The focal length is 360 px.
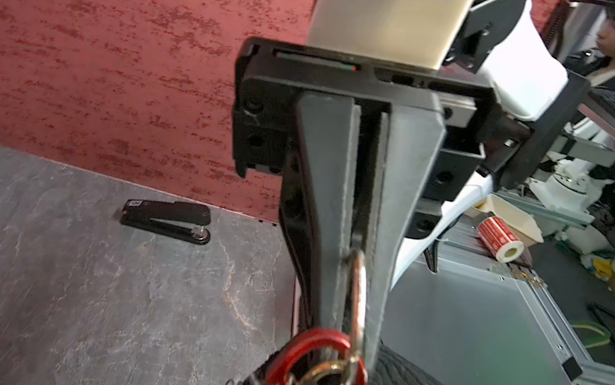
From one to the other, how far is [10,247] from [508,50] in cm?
64.9

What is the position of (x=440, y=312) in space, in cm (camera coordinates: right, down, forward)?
(24.4, 20.8, 69.3)

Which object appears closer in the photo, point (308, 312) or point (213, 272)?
point (308, 312)

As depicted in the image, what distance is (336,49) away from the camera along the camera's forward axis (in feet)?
0.452

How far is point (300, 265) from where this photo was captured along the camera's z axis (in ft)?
0.459

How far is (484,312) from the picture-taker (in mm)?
735

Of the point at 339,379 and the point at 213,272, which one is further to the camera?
the point at 213,272

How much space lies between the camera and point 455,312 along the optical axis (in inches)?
27.84

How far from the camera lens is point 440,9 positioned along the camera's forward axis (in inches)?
4.57

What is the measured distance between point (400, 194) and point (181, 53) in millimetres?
612

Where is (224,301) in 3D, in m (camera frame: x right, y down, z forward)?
(-0.131, 0.158, 0.555)

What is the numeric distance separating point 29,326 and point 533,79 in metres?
0.610

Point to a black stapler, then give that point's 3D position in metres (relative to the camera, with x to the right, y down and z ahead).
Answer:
[166,220], at (-0.246, 0.045, 0.613)

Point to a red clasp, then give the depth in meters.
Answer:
[306, 348], 0.093 meters

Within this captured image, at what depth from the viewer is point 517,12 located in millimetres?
230

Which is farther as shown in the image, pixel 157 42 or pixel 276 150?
pixel 157 42

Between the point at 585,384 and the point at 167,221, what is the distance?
2.524 feet

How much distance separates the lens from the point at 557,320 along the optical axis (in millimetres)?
791

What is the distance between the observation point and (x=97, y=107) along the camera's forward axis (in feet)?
2.211
